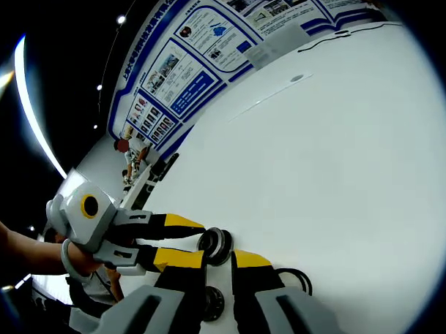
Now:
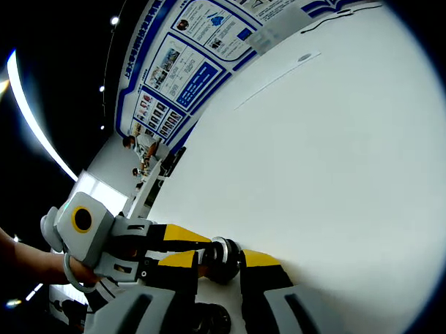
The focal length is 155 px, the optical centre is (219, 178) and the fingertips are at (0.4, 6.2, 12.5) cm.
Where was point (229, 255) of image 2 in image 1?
[223, 244]
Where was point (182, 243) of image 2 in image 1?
[180, 229]
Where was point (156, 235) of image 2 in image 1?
[156, 224]
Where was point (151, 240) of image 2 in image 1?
[152, 228]
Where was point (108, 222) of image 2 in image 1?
[111, 212]
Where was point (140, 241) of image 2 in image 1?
[142, 229]
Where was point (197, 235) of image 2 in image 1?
[193, 222]
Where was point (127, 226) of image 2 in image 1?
[129, 216]
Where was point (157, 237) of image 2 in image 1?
[157, 225]
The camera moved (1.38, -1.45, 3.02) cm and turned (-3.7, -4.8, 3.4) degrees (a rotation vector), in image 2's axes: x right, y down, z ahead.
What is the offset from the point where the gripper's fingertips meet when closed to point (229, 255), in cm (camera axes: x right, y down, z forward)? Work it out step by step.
Match in image 1: (223, 244)
Lens distortion: too large to triangulate
Estimated depth ≈ 12.0 cm
Right of the camera ≈ 0.9 cm
Down from the camera ≈ 6.6 cm
From the fingertips = (right, down, depth) - fingertips = (0.9, 6.6, 12.0) - (0.4, 6.2, 12.5) = (0.5, 0.4, -0.5) cm
Between the fingers? yes
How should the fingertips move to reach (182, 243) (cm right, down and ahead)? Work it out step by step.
Match in image 1: (180, 229)
Lens distortion: too large to triangulate
Estimated depth ≈ 13.6 cm
Right of the camera ≈ -3.5 cm
Down from the camera ≈ 6.3 cm
From the fingertips = (right, down, depth) - fingertips = (-3.5, 6.3, 13.6) - (0.4, 6.2, 12.5) = (-3.9, 0.1, 1.1) cm
Between the fingers? maybe
